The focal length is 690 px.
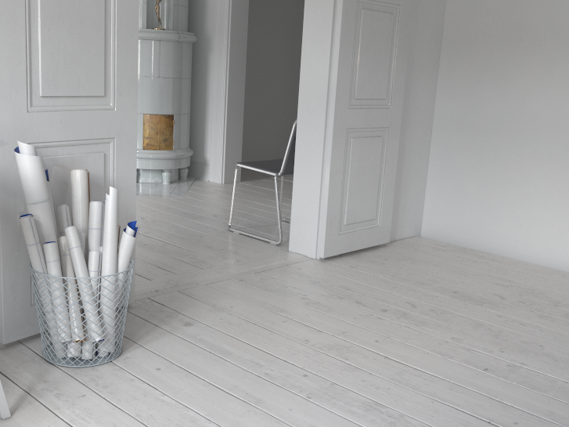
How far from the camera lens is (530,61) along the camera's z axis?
425 centimetres

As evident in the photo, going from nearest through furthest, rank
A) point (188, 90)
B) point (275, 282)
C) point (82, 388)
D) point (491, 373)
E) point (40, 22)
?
point (82, 388) → point (40, 22) → point (491, 373) → point (275, 282) → point (188, 90)

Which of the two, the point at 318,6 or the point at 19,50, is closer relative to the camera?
the point at 19,50

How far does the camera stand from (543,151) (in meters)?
4.26

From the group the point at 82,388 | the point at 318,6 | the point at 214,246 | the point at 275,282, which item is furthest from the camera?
the point at 214,246

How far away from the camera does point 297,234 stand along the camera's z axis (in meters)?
4.18

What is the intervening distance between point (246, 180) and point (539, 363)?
4269 millimetres

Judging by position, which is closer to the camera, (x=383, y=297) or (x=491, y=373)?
(x=491, y=373)

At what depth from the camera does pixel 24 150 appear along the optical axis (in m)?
2.41

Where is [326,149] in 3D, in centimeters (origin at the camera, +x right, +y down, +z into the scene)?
(24, -37, 397)

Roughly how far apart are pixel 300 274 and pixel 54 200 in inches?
60.6

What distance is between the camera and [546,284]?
12.7 ft

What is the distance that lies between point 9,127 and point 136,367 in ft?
3.19

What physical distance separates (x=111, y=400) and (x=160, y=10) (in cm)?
450

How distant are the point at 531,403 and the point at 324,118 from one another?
2018 millimetres

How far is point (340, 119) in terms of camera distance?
12.9 feet

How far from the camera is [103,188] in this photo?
285 cm

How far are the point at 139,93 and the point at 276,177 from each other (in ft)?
7.26

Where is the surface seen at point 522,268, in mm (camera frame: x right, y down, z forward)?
(1424, 328, 4191)

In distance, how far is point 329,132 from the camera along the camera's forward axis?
12.8 feet

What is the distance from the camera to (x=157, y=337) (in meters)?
2.80

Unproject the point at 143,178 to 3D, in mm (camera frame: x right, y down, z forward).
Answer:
(-1273, -318, 6243)

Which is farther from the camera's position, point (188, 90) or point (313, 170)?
point (188, 90)
